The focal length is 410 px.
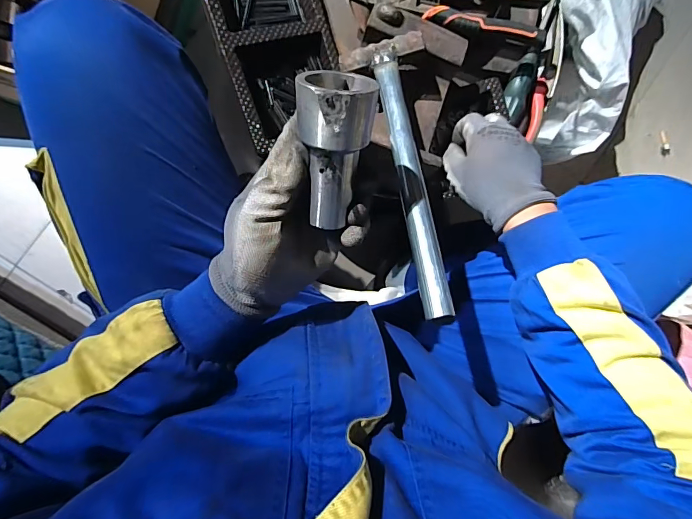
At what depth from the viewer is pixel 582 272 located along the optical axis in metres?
0.337

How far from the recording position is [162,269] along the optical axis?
369 millimetres

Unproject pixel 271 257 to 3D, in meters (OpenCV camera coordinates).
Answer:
(-0.049, -0.001, 0.270)

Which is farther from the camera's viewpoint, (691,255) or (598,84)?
(598,84)

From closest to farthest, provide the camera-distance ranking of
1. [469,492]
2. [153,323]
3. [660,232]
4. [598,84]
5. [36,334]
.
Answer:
[469,492], [153,323], [660,232], [36,334], [598,84]

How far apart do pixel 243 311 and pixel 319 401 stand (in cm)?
8.3

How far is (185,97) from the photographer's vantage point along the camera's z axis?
371mm

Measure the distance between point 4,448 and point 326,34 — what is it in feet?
1.457

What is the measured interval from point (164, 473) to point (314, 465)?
89 mm

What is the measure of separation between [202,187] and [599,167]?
0.857 metres

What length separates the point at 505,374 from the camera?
0.421m

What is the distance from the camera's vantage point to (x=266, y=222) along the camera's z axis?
10.32 inches

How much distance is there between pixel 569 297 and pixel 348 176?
0.212 m

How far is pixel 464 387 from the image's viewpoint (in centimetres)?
37.5

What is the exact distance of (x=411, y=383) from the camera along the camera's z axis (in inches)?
12.62

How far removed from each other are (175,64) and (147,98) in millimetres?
46

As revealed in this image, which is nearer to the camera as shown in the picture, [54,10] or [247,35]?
[54,10]

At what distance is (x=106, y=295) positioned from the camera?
0.371m

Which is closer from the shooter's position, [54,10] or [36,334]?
[54,10]

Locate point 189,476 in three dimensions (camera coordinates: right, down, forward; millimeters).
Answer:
(-80, 111, 210)

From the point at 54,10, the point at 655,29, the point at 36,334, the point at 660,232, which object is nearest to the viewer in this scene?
the point at 54,10

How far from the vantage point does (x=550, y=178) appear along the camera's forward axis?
90.0 cm

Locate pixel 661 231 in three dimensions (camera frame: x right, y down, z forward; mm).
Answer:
(303, -27, 393)
